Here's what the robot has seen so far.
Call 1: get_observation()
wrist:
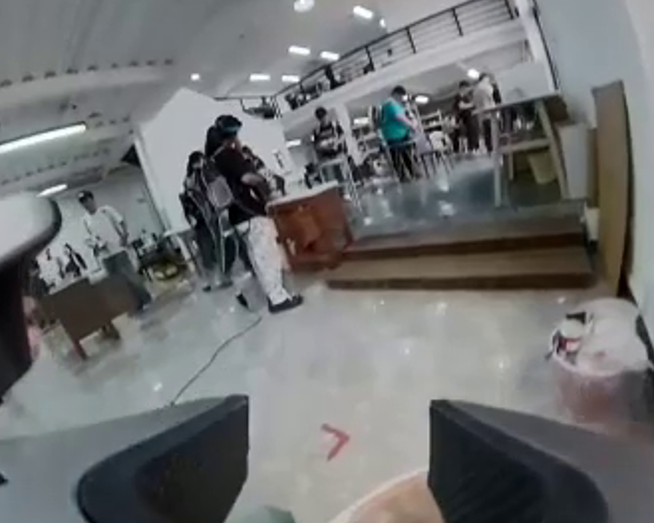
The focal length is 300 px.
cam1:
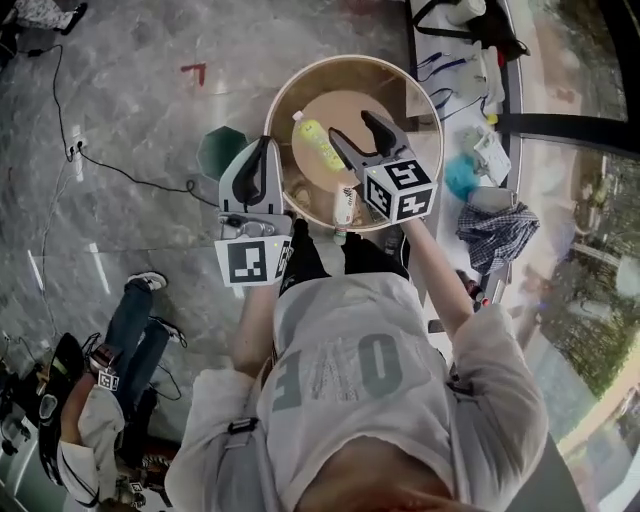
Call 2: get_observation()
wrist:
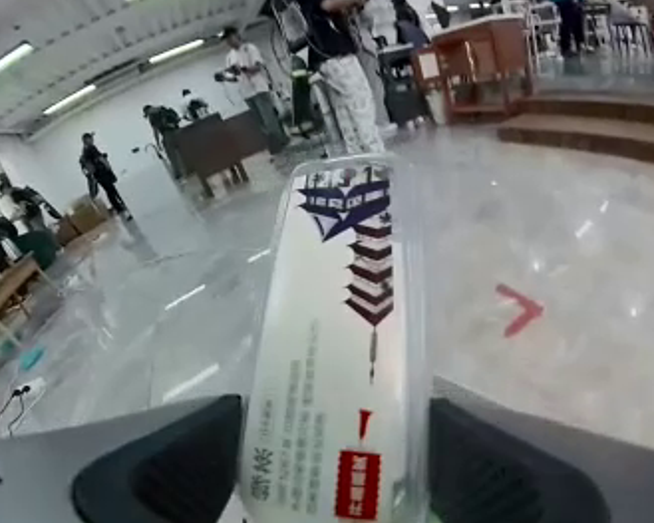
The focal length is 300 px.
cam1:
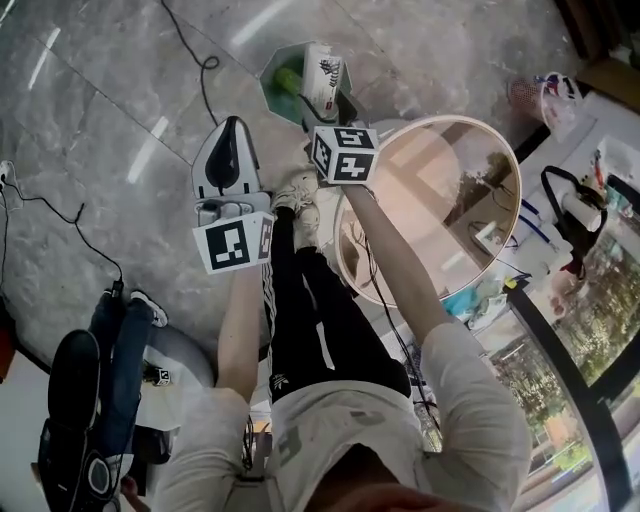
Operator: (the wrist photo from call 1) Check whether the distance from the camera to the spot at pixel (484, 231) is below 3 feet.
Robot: No.
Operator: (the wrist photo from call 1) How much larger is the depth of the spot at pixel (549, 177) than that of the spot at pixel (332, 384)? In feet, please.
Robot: 3.1
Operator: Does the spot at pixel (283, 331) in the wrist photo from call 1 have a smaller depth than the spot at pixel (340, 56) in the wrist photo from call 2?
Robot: No.
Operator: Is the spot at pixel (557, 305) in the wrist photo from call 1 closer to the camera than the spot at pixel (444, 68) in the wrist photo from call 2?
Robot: Yes.
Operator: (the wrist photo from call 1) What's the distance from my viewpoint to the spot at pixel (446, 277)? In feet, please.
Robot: 5.8
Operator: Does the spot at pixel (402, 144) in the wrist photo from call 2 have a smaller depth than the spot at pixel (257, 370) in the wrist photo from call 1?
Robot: No.
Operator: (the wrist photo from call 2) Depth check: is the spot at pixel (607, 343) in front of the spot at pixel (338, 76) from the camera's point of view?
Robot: Yes.
